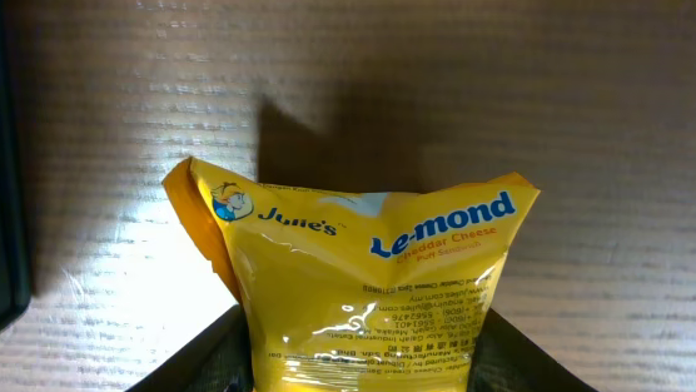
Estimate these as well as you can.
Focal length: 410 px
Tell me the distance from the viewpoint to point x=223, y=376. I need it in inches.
2.9 in
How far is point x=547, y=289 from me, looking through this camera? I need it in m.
0.111 m
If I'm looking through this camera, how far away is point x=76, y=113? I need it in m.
0.096 m
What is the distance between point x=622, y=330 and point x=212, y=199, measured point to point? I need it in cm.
11.7 cm
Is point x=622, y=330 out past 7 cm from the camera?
yes
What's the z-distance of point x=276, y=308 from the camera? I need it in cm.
7.8 cm
